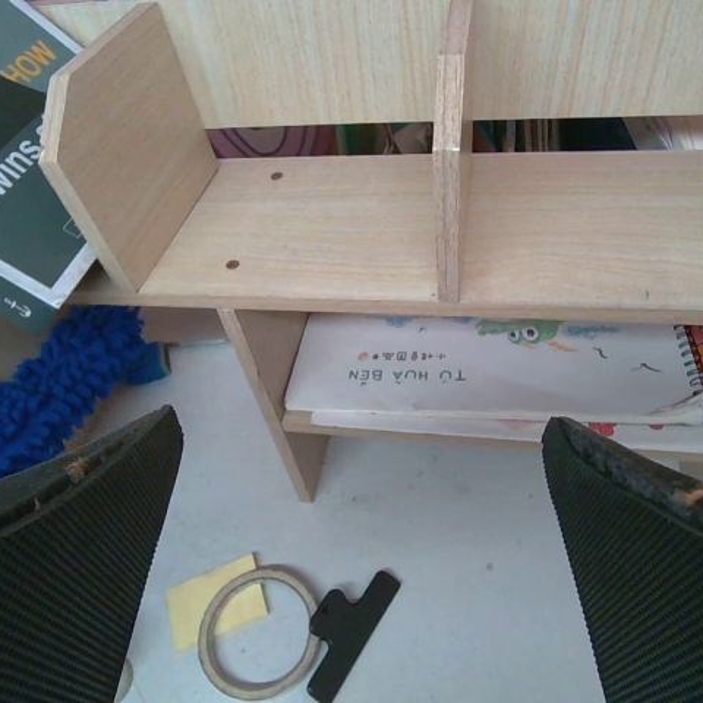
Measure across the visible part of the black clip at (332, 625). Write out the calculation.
Real span ≈ 4.3 cm
Opposite edges: (313, 614), (363, 644)
Span in pixels = sqrt((363 - 313)^2 + (644 - 614)^2) = 58 px
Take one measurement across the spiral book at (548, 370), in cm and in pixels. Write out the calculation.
Real span ≈ 27.6 cm
Opposite edges: (296, 361), (695, 376)
Span in pixels = sqrt((695 - 296)^2 + (376 - 361)^2) = 399 px
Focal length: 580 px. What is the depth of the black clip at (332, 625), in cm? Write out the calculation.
Distance = focal length * real span / span in pixels = 580 * 4.3 / 58 = 43.0 cm
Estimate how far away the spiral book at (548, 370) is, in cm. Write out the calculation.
Distance = focal length * real span / span in pixels = 580 * 27.6 / 399 = 40.1 cm
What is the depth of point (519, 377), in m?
0.403
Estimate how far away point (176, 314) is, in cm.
68.2
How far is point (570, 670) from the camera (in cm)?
40.5
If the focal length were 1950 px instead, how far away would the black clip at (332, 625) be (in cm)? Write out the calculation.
Distance = focal length * real span / span in pixels = 1950 * 4.3 / 58 = 144.6 cm
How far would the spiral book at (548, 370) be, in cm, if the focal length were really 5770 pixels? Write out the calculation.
Distance = focal length * real span / span in pixels = 5770 * 27.6 / 399 = 399.1 cm
